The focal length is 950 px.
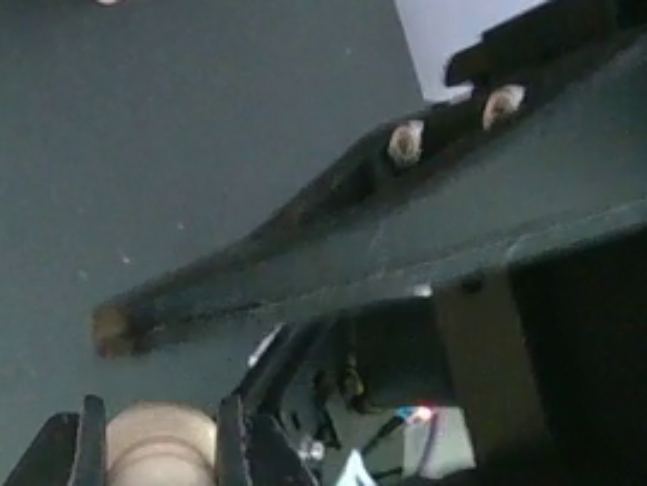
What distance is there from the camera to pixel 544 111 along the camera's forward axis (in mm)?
114

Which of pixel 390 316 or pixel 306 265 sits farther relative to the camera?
pixel 390 316

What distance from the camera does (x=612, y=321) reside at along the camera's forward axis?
0.155 meters

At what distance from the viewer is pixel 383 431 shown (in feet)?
1.978

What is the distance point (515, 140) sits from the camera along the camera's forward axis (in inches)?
4.42

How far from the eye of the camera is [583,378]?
16.1 cm

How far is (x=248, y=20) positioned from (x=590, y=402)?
398 millimetres

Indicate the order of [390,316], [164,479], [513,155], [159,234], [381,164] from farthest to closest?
1. [390,316]
2. [159,234]
3. [381,164]
4. [513,155]
5. [164,479]

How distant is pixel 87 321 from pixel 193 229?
9.1 cm

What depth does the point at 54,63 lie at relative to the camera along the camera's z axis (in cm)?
36.7

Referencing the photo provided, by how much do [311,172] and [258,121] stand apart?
63 millimetres

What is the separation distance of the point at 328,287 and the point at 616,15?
7.8cm

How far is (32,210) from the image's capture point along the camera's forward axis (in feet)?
1.146

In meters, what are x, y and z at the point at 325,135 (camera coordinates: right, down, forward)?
(0.001, -0.067, 0.594)

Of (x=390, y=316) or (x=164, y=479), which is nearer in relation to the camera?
(x=164, y=479)

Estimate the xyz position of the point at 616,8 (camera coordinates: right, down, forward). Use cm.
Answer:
(4.6, -3.7, 15.4)

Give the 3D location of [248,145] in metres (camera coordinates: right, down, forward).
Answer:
(-0.040, -0.052, 0.505)

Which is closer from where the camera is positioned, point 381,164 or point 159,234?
point 381,164

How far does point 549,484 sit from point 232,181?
0.344 metres

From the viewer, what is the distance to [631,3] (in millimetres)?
154

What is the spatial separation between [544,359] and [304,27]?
452mm

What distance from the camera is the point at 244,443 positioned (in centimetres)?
8.3

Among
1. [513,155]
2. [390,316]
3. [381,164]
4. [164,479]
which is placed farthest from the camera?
[390,316]
